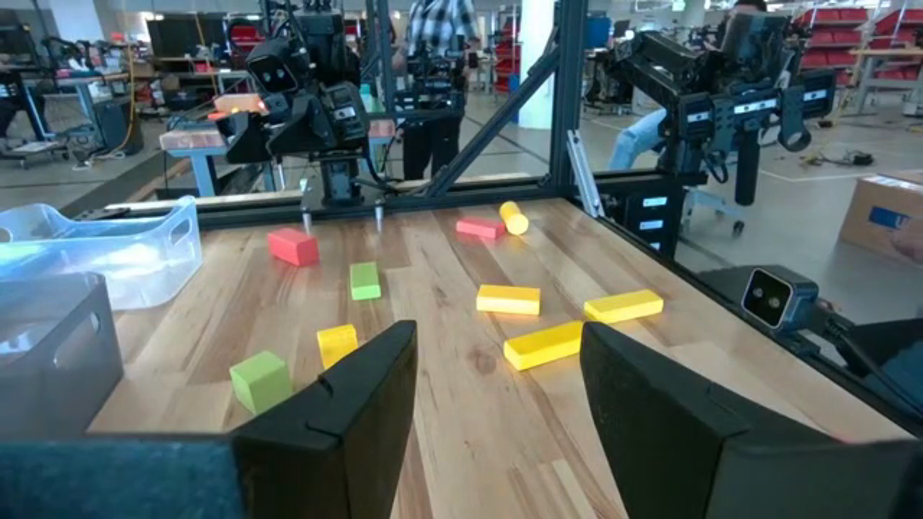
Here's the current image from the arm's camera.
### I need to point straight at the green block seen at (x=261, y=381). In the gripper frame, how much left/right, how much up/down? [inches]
left 6.1 inches and down 5.4 inches

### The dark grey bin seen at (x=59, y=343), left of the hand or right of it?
left

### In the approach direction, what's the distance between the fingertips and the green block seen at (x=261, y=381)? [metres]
0.186 metres

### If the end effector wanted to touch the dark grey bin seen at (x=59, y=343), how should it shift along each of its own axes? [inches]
left 10.6 inches, down 3.7 inches and forward 6.4 inches

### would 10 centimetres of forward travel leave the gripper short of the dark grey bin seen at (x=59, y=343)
yes

